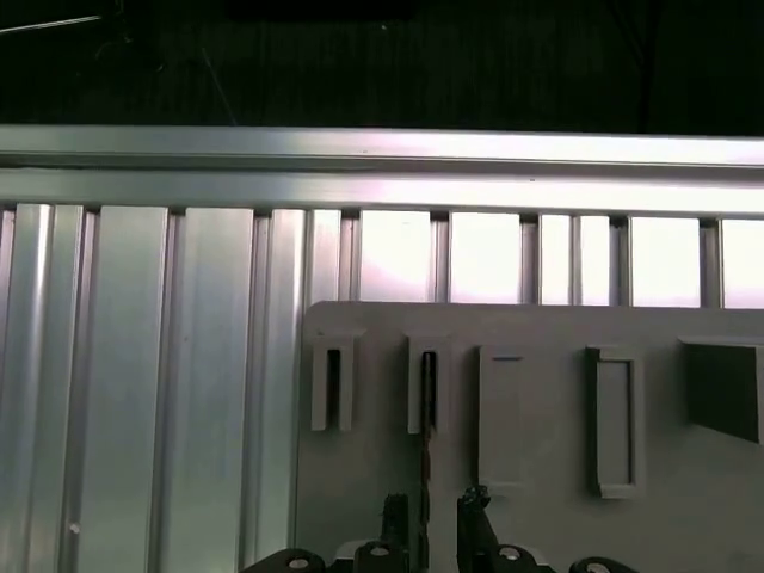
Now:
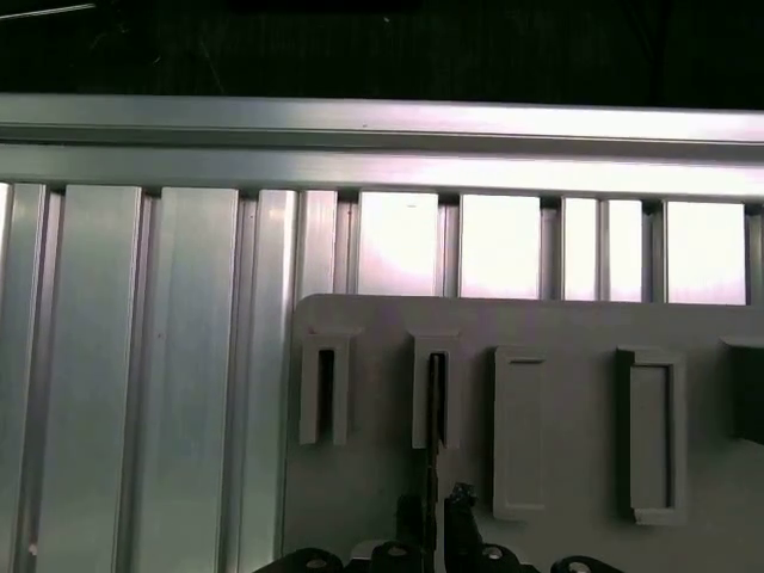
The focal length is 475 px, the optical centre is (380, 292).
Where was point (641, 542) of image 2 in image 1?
[609, 515]
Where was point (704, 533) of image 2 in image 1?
[664, 506]
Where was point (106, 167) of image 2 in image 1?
[136, 190]
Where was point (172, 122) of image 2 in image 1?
[194, 150]
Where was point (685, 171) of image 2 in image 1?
[648, 189]
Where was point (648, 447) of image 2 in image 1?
[614, 432]
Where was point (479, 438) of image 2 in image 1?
[467, 426]
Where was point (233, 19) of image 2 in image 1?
[233, 28]
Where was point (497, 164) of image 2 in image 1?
[481, 185]
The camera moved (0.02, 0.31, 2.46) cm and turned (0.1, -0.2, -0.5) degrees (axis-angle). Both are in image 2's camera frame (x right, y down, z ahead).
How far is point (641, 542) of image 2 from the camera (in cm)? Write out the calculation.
In image 1: (609, 515)
Lens distortion: small
Corrected for the turn = (609, 515) rotated by (-0.1, 0.2, 0.5) degrees = (609, 518)
Shift in x = 609 - 641 = -32 px
Pixels from centre = 609 - 380 = 229 px
Depth = (focal length * move right - pixels from centre * move ahead) / shift = (475 * 0.02 - 229 * 2.46) / (-32) = (9.5 - 563.34) / (-32) = -553.84 / (-32) = 17.3 cm
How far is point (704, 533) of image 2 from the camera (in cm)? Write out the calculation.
In image 1: (664, 506)
Lens distortion: small
Corrected for the turn = (664, 506) rotated by (-0.1, 0.2, 0.5) degrees = (665, 510)
Shift in x = 665 - 704 = -39 px
Pixels from centre = 665 - 380 = 285 px
Depth = (focal length * move right - pixels from centre * move ahead) / shift = (475 * 0.02 - 285 * 2.46) / (-39) = (9.5 - 701.1) / (-39) = -691.6 / (-39) = 17.7 cm
